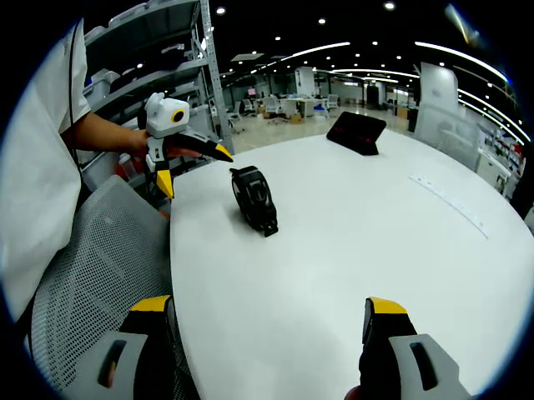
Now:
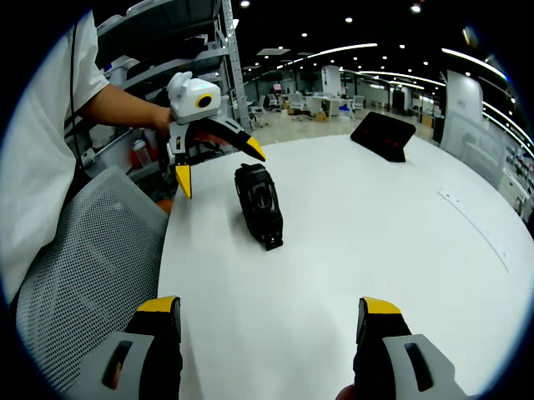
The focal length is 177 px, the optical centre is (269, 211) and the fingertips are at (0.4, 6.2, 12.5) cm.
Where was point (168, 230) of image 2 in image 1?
[172, 232]
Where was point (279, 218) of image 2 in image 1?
[273, 209]
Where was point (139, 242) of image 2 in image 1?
[146, 246]
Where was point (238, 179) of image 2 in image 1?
[235, 179]
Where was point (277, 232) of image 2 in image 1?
[273, 221]
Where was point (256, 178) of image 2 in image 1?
[252, 177]
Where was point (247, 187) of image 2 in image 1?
[245, 185]
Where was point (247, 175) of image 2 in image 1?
[243, 175]
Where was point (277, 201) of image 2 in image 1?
[270, 194]
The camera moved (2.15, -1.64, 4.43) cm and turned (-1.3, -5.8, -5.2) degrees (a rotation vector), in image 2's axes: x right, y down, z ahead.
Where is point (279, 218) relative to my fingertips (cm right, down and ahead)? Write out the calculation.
Same point in image 1: (273, 209)
Lens distortion: small
Without the rotation = (273, 209) rotated by (1.3, 5.8, 5.2) degrees = (291, 206)
Parallax in x = 291 − 279 = 12 px
Pixels from centre = 291 − 269 = 22 px
Depth = (focal length × move right − pixels from centre × move ahead) / parallax = (177 × 2.15 − 22 × 4.43) / 12 = (380.55 − 97.46) / 12 = 283.09 / 12 = 23.6 cm
Right of the camera ≈ 1.2 cm
Down from the camera ≈ 1.0 cm
Offset = (right, down, depth) − fingertips = (1.2, 1.0, 23.6) − (0.4, 6.2, 12.5) = (0.8, -5.2, 11.1) cm
Between the fingers? no
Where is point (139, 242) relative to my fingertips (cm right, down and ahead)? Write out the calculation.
Same point in image 1: (146, 246)
Lens distortion: too large to triangulate
Depth by eye ≈ 24.2 cm
Right of the camera ≈ -22.5 cm
Down from the camera ≈ 5.3 cm
Offset = (right, down, depth) − fingertips = (-22.5, 5.3, 24.2) − (0.4, 6.2, 12.5) = (-22.9, -0.9, 11.7) cm
Between the fingers? no
